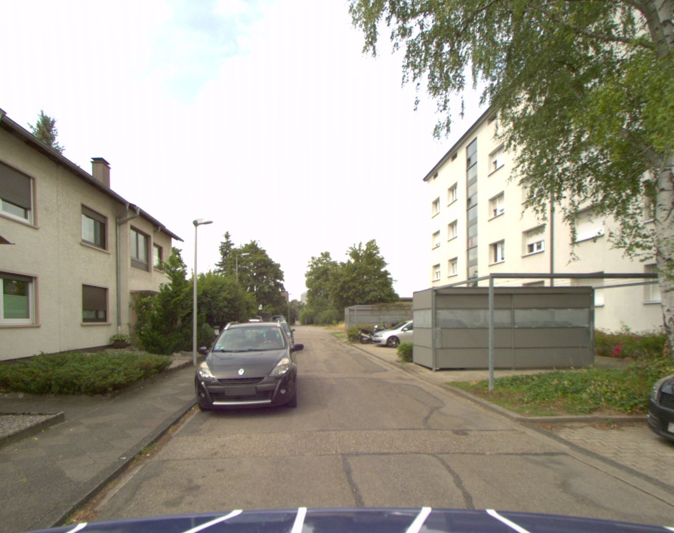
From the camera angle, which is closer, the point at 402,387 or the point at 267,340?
the point at 267,340

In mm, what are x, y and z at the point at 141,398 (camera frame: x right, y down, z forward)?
(-4012, 2669, 6880)

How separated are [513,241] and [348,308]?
12.9 m

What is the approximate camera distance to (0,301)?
1020cm

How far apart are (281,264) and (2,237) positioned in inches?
1614

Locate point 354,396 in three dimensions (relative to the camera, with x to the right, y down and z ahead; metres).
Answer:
(0.37, 2.76, 7.50)

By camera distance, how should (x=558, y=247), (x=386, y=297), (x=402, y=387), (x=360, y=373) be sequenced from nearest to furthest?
(x=402, y=387), (x=360, y=373), (x=558, y=247), (x=386, y=297)

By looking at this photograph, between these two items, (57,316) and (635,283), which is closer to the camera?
(635,283)

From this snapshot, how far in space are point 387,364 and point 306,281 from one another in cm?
4824

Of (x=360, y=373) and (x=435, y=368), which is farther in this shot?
(x=360, y=373)

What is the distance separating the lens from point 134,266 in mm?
15276

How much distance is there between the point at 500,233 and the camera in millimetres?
23071

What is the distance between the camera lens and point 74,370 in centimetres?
659

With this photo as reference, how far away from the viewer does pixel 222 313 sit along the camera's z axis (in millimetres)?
23453

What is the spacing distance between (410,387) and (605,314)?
10.8m

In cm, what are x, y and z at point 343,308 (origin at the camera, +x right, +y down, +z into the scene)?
(47, 349, 2992)

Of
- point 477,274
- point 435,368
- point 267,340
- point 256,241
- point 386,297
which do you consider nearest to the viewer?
point 267,340

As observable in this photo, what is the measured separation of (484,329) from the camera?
10.3 metres

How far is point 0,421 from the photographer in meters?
4.87

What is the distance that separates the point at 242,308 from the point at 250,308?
3690mm

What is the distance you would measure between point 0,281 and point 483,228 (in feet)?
79.7

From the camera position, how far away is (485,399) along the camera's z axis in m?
6.98

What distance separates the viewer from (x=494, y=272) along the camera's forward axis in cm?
2341
